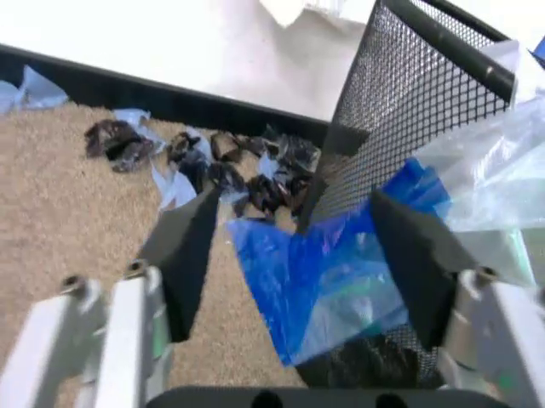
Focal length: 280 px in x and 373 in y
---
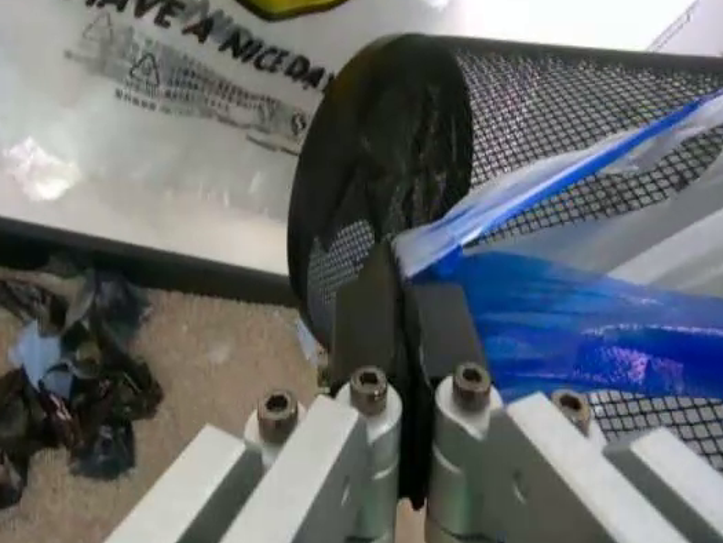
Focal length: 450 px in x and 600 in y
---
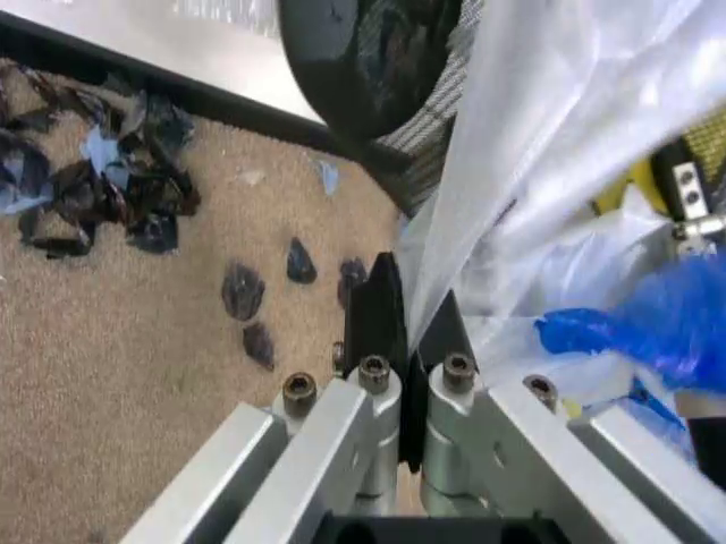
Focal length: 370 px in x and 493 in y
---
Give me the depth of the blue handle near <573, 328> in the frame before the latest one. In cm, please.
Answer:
Its depth is about 12.3 centimeters.
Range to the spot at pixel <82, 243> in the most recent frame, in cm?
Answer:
Roughly 40.7 centimeters.
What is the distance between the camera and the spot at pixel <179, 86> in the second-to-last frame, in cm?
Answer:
28.7 centimeters.
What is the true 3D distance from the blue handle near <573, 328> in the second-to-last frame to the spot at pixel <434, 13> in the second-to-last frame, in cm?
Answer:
Roughly 29.5 centimeters.
